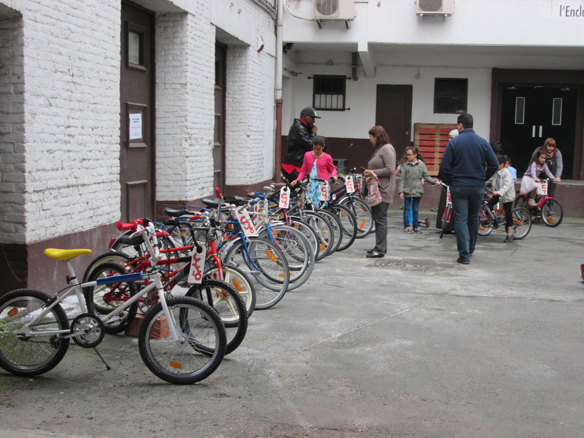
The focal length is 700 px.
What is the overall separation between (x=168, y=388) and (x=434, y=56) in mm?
14068

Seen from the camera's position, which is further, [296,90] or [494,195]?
[296,90]

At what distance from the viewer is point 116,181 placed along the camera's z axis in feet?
25.6

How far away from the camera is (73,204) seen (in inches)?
269

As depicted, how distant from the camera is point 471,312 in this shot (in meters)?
6.62

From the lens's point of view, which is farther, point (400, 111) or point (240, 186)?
point (400, 111)

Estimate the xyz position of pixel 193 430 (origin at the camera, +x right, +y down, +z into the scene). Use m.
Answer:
(-0.55, 1.18, 3.89)

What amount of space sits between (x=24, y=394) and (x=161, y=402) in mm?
888

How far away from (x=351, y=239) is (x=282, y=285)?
3191 millimetres

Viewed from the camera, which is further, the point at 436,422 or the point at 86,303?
the point at 86,303

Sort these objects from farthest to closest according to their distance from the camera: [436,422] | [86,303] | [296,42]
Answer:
[296,42], [86,303], [436,422]

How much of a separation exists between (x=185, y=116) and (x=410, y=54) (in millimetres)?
8947

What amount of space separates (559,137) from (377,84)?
467 cm

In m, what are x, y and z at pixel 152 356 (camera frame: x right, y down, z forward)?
(-0.91, 0.90, 4.59)

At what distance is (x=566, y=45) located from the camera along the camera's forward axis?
14.7m

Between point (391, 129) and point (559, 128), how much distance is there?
4108 mm

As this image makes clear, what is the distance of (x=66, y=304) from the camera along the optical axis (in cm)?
504

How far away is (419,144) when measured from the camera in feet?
56.6

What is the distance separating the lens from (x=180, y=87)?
9.62 m

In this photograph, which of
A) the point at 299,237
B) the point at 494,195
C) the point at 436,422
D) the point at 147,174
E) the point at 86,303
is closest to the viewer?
the point at 436,422

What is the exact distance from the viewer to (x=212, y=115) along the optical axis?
35.4ft

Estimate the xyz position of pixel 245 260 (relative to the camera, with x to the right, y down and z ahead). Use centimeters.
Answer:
(-43, 38, 644)

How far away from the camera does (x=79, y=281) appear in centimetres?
686
